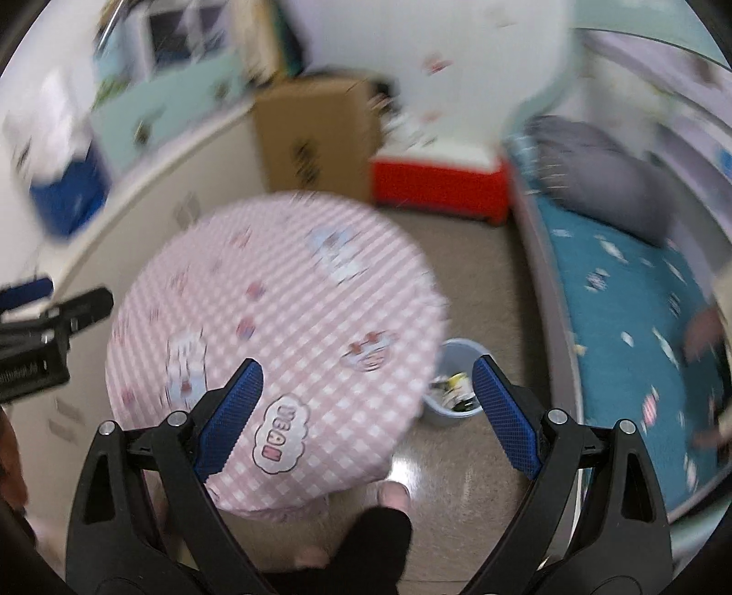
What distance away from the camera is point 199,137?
0.79 meters

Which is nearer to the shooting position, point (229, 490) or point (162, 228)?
point (229, 490)

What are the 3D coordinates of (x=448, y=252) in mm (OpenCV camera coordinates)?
(426, -165, 1442)

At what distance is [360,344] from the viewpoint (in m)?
0.35

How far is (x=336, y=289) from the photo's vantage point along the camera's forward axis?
1.343ft

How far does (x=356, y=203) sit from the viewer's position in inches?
48.98

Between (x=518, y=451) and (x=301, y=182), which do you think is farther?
(x=301, y=182)

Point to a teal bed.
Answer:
(641, 320)

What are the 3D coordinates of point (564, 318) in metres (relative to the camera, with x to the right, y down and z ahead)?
(0.605, 0.107, 0.709)

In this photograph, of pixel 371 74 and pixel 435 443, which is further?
pixel 371 74

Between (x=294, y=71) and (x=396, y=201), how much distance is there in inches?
35.91

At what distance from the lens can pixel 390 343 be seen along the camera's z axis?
0.35 meters

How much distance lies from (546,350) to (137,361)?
1.37 m

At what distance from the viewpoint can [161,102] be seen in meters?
0.59

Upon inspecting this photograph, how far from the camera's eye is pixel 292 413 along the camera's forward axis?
0.30m

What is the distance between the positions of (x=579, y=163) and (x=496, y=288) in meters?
0.73

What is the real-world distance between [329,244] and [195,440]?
1.394ft

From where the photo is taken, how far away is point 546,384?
94.6 cm
